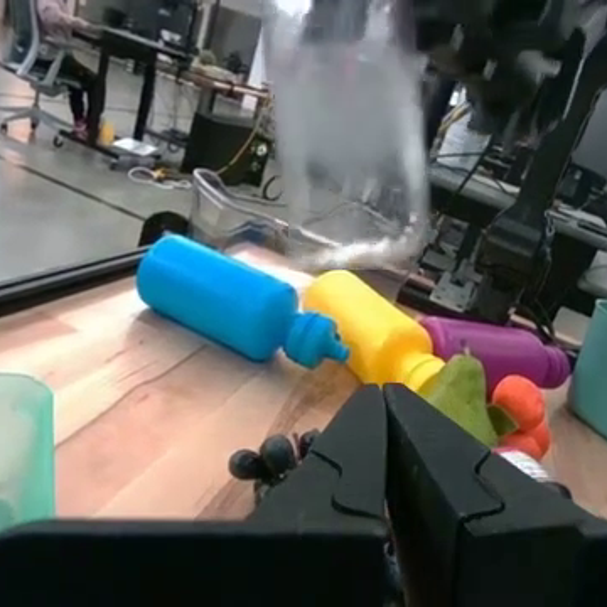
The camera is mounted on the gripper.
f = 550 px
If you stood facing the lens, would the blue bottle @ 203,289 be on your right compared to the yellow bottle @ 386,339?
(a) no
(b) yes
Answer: b
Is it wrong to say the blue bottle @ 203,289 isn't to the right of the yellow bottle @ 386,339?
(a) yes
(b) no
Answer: b
